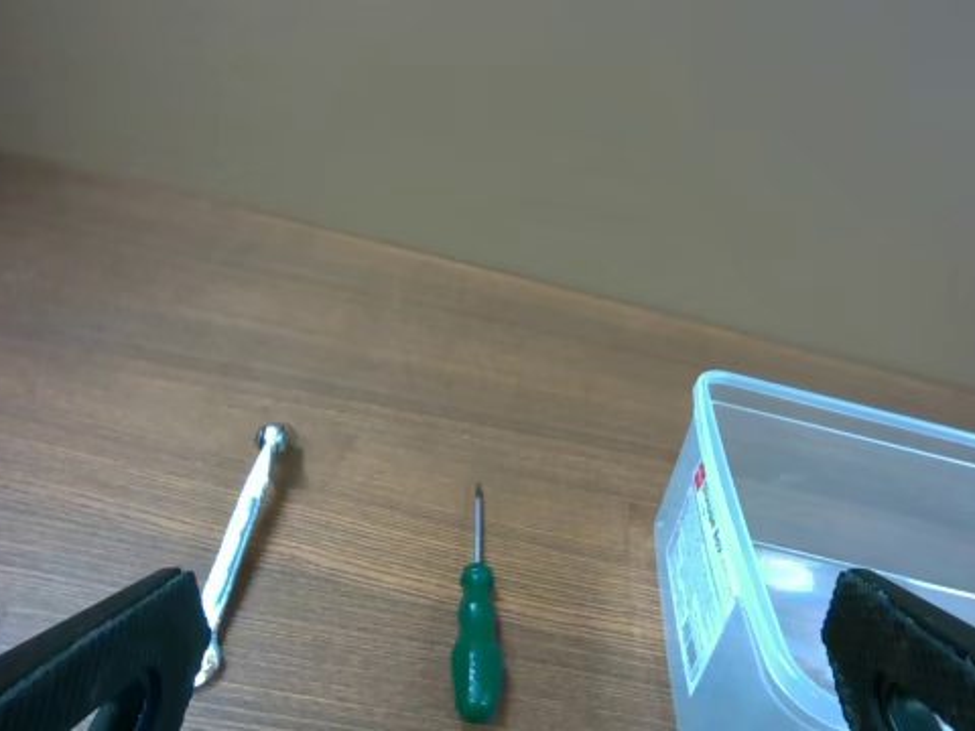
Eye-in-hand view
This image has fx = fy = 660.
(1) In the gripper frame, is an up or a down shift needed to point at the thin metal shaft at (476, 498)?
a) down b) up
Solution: a) down
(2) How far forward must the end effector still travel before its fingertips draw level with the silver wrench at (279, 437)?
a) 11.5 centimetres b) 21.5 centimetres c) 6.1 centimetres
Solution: b) 21.5 centimetres
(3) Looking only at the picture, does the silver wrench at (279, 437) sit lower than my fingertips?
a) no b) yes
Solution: a) no
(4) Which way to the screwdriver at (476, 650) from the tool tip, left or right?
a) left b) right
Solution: a) left
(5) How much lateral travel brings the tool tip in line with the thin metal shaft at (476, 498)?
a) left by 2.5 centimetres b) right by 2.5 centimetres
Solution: a) left by 2.5 centimetres
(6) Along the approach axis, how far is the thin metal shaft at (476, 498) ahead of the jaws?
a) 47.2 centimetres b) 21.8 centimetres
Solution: b) 21.8 centimetres
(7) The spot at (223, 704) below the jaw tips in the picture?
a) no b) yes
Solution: b) yes
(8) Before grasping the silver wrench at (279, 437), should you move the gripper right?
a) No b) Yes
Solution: a) No
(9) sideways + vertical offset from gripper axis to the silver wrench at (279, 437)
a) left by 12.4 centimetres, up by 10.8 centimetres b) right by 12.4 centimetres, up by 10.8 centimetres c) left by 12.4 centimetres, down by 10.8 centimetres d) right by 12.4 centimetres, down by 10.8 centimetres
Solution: c) left by 12.4 centimetres, down by 10.8 centimetres
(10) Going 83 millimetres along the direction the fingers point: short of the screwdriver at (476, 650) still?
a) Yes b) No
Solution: a) Yes
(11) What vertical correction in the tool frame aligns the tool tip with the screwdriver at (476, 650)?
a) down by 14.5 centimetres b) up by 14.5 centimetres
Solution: a) down by 14.5 centimetres
